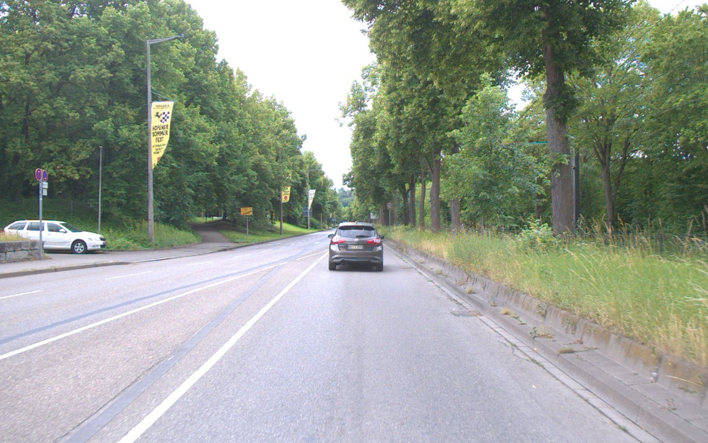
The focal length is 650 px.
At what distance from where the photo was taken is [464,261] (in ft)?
53.2

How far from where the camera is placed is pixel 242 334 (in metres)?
8.98

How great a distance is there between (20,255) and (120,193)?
13.6 metres

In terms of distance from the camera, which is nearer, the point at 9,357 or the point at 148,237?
the point at 9,357

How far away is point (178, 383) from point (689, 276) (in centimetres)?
551

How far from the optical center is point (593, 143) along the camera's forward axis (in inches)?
1565

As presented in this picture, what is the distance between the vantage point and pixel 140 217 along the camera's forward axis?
127 ft

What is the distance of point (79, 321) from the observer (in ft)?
32.4

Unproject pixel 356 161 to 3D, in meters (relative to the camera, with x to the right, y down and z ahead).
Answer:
(0.24, -4.64, 52.88)

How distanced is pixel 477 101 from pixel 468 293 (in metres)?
11.5

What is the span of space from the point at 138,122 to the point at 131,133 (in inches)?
30.9

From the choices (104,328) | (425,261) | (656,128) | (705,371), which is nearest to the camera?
(705,371)

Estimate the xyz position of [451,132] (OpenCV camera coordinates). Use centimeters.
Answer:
(426, -372, 2807)

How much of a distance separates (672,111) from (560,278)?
27.9 metres

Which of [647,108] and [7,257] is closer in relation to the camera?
[7,257]

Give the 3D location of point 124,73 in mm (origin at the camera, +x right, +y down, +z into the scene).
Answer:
(-12931, -7980, 36824)

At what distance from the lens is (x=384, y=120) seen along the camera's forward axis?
109ft

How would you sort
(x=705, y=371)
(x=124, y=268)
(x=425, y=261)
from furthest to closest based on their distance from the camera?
(x=425, y=261) → (x=124, y=268) → (x=705, y=371)

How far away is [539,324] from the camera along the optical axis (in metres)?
8.83

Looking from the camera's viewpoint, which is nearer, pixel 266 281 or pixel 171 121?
pixel 266 281

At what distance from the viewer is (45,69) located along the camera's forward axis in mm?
33770

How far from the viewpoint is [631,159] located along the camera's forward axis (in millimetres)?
47268

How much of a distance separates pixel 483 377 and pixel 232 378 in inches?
101
